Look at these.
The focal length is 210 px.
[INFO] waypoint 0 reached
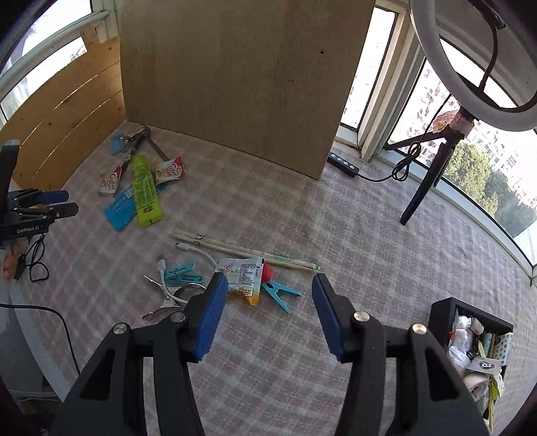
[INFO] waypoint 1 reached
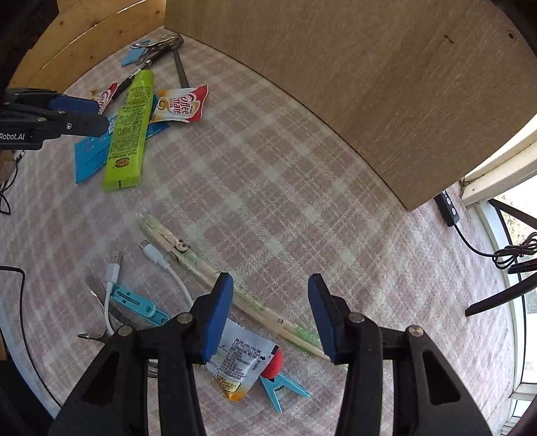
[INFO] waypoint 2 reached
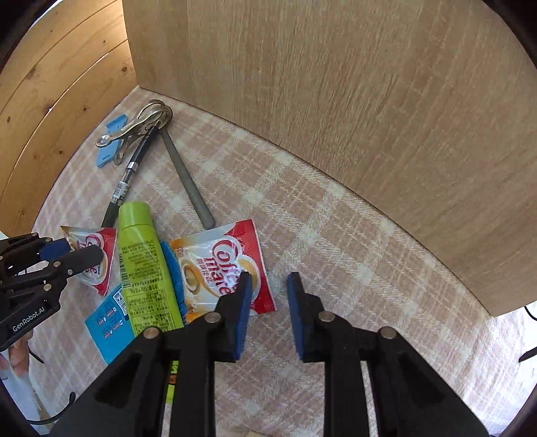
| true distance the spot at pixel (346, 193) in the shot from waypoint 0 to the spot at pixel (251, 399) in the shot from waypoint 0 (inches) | 13 |
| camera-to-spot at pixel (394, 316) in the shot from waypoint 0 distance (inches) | 9 |
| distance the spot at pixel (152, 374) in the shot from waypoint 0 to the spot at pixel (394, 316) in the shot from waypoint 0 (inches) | 13 |
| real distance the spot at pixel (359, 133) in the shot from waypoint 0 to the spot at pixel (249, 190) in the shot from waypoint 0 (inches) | 10 |
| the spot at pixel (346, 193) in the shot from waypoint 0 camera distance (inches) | 13 |
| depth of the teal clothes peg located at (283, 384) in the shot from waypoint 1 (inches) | 5 |
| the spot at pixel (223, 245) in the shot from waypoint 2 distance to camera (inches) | 5 |
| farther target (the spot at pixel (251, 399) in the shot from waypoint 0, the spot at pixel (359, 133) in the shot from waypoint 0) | spot at pixel (359, 133) in the shot from waypoint 0 |
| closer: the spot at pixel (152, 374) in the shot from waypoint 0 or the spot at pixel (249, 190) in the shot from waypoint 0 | spot at pixel (152, 374) in the shot from waypoint 0 |
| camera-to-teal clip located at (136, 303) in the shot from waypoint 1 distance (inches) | 5 |
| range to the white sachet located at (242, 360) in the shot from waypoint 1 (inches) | 4 |
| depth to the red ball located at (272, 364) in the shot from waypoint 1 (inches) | 4 |
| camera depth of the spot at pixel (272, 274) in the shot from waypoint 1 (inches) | 6 |
